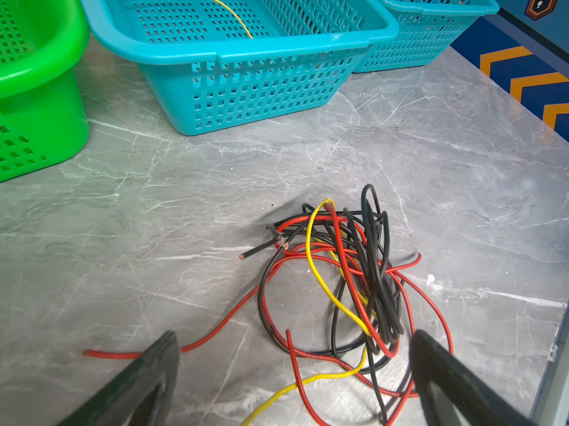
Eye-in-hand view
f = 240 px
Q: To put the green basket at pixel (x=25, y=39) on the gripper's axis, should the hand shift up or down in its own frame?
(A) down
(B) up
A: B
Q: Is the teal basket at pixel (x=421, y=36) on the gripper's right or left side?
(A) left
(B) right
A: B
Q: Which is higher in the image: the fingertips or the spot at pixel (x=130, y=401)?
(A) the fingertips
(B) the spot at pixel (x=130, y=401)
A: A
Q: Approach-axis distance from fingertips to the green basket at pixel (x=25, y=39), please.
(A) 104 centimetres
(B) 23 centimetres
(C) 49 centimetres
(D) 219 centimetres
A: B
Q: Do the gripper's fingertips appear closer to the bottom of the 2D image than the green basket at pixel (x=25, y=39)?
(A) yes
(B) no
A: A
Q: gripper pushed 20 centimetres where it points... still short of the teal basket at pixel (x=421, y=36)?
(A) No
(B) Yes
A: B
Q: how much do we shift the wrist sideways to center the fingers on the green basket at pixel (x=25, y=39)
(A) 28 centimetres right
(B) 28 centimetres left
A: B
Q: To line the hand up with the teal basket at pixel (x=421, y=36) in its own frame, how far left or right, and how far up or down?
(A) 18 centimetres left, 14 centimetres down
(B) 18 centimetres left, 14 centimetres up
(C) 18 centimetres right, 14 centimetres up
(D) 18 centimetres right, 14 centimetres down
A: C
